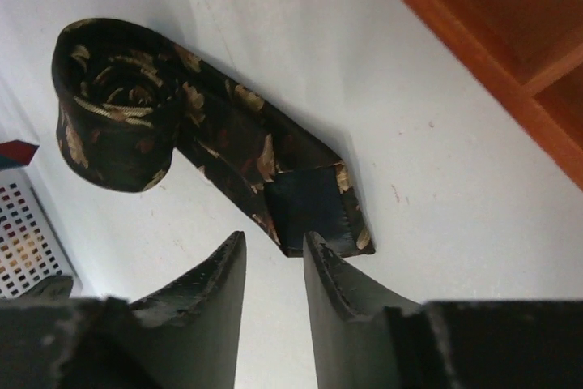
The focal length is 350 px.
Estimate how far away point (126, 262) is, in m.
0.380
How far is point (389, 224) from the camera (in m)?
0.183
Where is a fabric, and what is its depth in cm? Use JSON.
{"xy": [165, 89], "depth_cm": 21.2}
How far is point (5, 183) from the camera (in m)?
0.413
